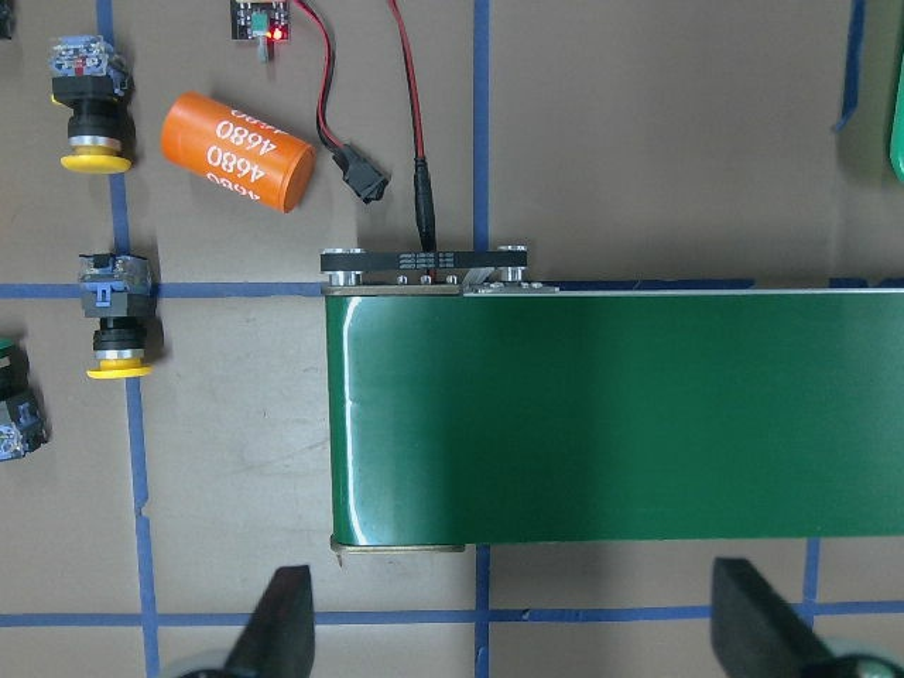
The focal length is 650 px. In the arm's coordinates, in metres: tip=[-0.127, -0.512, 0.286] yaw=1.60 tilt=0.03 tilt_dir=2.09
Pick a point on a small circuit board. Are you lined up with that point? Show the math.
Small circuit board: at (259, 24)
Where the gripper would land: (470, 403)
Offset right in the picture ≈ -0.124 m
Offset up in the picture ≈ 0.233 m
Picture right, in the arm's axes = (cos(yaw), sin(yaw)) = (cos(1.60), sin(1.60)) = (-0.029, 1.000)
Picture up, in the arm's axes = (-sin(yaw), cos(yaw)) = (-1.000, -0.029)
Move = offset right × picture right + offset up × picture up = -0.124 × (-0.029, 1.000) + 0.233 × (-1.000, -0.029) = (-0.229, -0.131) m
New position = tip + move = (-0.127, -0.512) + (-0.229, -0.131) = (-0.356, -0.643) m
Length of the move = √((-0.229)² + (-0.131)²) = 0.264 m
Lined up (within 0.02 m)? 0.264 ≥ 0.02, so no
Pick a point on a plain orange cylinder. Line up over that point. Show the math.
Plain orange cylinder: at (208, 137)
Where the gripper would land: (470, 403)
Offset right in the picture ≈ -0.149 m
Offset up in the picture ≈ 0.157 m
Picture right, in the arm's axes = (cos(yaw), sin(yaw)) = (cos(1.60), sin(1.60)) = (-0.029, 1.000)
Picture up, in the arm's axes = (-sin(yaw), cos(yaw)) = (-1.000, -0.029)
Move = offset right × picture right + offset up × picture up = -0.149 × (-0.029, 1.000) + 0.157 × (-1.000, -0.029) = (-0.153, -0.154) m
New position = tip + move = (-0.127, -0.512) + (-0.153, -0.154) = (-0.280, -0.666) m
Length of the move = √((-0.153)² + (-0.154)²) = 0.217 m
Lined up before moving (within 0.02 m)? 0.217 ≥ 0.02, so no
